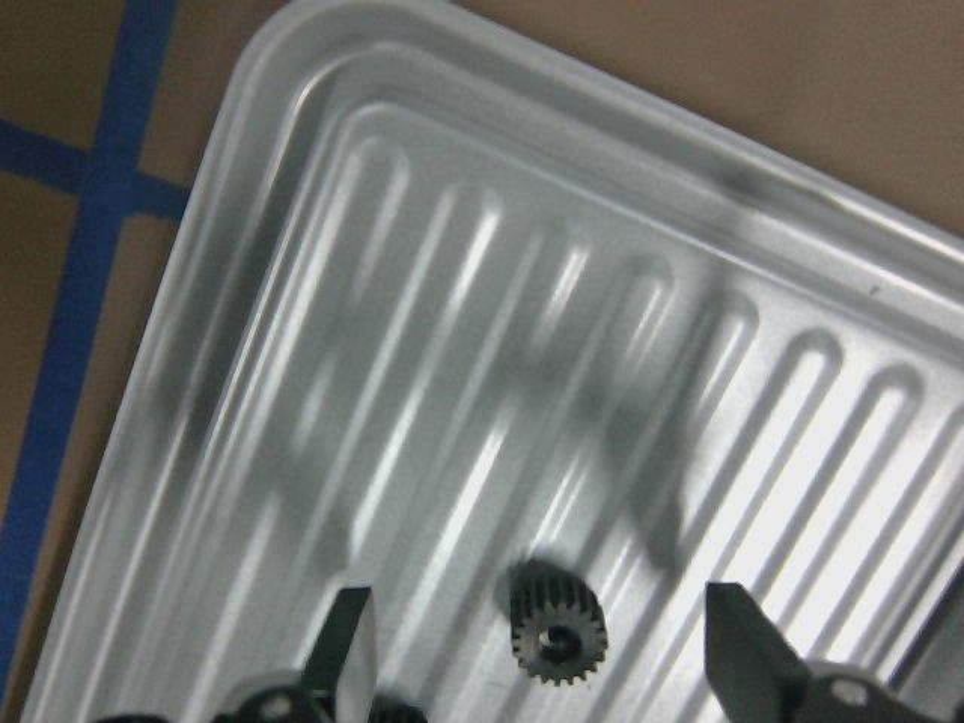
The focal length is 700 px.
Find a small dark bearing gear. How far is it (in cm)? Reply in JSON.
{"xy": [561, 643], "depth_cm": 15.9}
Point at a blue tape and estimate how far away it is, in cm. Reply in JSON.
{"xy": [145, 26], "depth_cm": 14.1}
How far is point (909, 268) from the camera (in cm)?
14.7
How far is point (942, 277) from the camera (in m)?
0.147
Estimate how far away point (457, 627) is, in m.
0.166
